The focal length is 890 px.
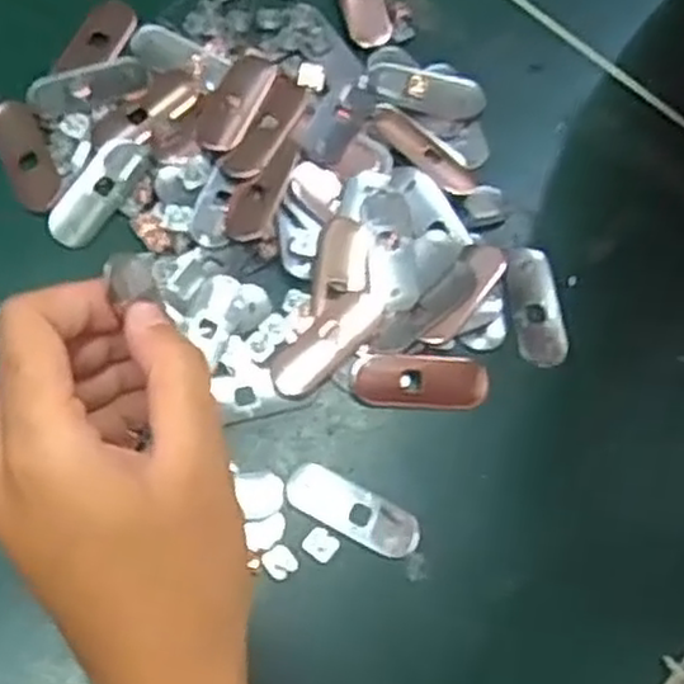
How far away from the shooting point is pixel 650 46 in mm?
425

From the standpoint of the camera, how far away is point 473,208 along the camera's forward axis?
0.372 metres

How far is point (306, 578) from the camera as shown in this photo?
11.99 inches

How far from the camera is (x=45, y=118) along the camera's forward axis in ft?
1.168

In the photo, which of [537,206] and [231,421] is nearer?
[231,421]

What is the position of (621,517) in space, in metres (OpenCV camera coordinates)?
(0.100, 0.065, 0.336)

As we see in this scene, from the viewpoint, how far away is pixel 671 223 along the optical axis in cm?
39.2

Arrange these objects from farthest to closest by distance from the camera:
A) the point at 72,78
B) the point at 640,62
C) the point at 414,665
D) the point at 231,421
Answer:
1. the point at 640,62
2. the point at 72,78
3. the point at 231,421
4. the point at 414,665

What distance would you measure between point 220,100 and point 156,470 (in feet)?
0.621

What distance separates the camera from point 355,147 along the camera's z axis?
372 millimetres

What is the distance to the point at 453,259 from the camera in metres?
0.359

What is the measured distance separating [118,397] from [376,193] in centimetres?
13.6

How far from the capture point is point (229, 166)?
358mm

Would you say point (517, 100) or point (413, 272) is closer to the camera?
point (413, 272)

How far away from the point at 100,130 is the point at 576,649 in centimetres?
26.5

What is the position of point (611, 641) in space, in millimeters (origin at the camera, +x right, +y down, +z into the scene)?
(93, 105, 318)

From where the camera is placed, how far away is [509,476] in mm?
333

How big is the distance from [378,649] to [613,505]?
0.340ft

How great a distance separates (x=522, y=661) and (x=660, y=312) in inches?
5.97

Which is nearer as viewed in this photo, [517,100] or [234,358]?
[234,358]

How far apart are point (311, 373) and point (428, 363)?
0.143ft

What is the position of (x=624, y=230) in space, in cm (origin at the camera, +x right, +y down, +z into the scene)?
(11.2, -4.3, 38.6)

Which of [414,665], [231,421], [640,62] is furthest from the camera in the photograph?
[640,62]
